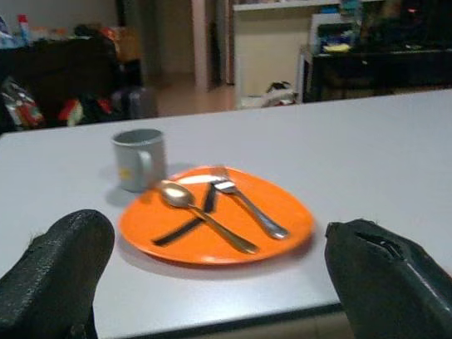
I need the width of the grey mug. (Unit: cm) Round it.
Answer:
7 cm
Between the spoon and the orange plate, what's the distance? (Unit: cm) Round it.
Answer:
11 cm
Looking at this photo, what's the depth of the spoon? (Unit: cm) Round it.
Answer:
42 cm
